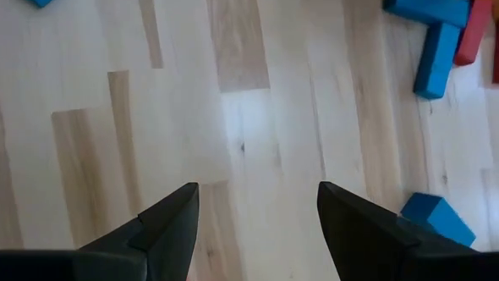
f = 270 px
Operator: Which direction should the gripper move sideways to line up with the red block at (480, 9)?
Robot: right
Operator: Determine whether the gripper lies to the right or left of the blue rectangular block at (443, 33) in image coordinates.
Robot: left
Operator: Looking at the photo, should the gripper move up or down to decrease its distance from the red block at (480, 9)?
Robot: up
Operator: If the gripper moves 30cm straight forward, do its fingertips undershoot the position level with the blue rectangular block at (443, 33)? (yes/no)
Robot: no
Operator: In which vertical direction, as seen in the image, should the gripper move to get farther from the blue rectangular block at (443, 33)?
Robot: down
